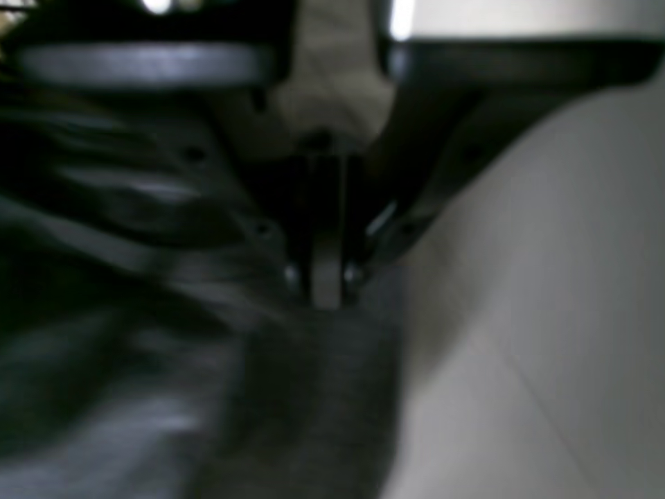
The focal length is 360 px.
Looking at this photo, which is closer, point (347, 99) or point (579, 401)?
point (347, 99)

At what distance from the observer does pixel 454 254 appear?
9.94 inches

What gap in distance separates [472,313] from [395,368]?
0.070m

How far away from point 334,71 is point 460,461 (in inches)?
11.30

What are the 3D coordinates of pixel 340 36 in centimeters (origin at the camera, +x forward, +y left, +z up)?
(20.6, -0.4, 12.1)

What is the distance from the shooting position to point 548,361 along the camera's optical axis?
0.925 feet

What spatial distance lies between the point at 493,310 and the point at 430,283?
0.055 m

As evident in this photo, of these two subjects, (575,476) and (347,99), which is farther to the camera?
(575,476)

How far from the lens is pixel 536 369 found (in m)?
0.281

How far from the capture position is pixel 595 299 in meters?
0.284

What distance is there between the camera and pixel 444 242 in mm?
250

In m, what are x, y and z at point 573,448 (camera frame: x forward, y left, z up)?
(0.299, -0.193, -0.159)

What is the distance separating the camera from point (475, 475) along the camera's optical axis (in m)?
0.281

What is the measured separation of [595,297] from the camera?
284mm

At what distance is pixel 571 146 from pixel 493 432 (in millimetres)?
218

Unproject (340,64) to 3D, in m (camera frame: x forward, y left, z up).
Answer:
(0.209, -0.004, 0.108)

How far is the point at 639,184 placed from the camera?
0.914 feet

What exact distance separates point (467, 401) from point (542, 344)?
0.238 ft

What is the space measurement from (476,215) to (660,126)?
0.160 m

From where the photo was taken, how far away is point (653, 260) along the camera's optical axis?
0.956 ft
